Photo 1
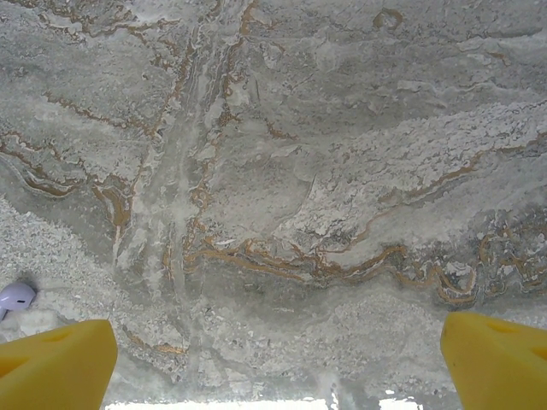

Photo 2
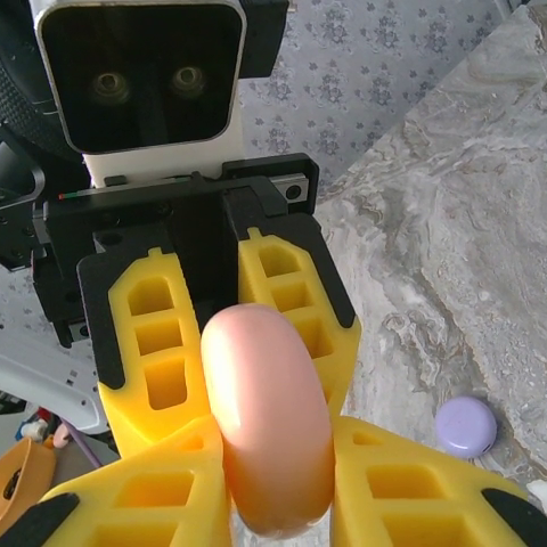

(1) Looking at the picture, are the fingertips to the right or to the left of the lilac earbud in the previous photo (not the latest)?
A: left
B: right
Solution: B
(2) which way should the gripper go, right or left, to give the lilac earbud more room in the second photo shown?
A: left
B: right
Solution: A
